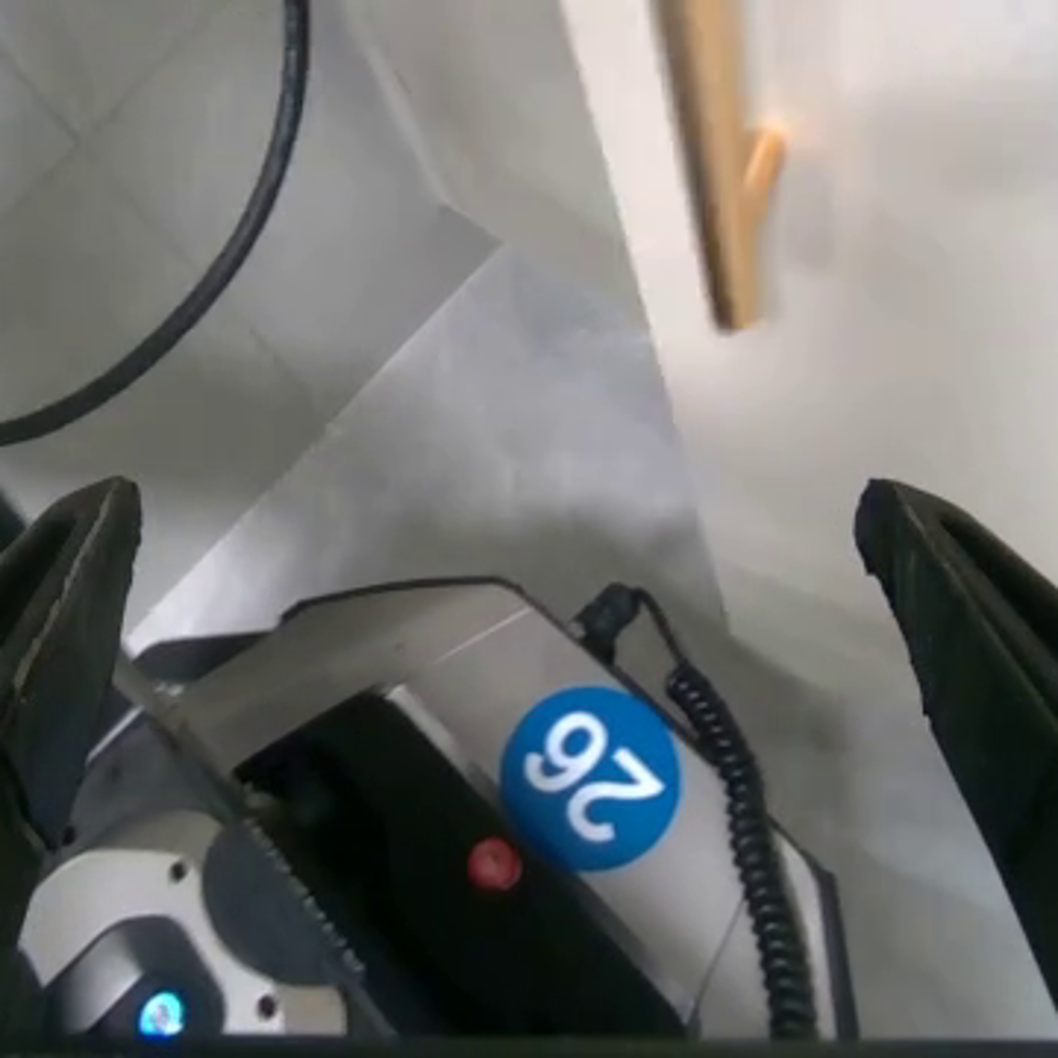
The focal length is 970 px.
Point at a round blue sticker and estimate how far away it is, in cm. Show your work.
Location: (592, 759)
Endpoints: (589, 689), (589, 871)
Size in the image = 871 - 689 = 182 px
Actual size ~ 13.3 cm
Distance = focal length * actual size / size in the image = 970 * 13.3 / 182 = 70.9 cm
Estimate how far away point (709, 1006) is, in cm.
66.7
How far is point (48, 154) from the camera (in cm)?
63.8
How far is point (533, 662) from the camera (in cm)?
78.5
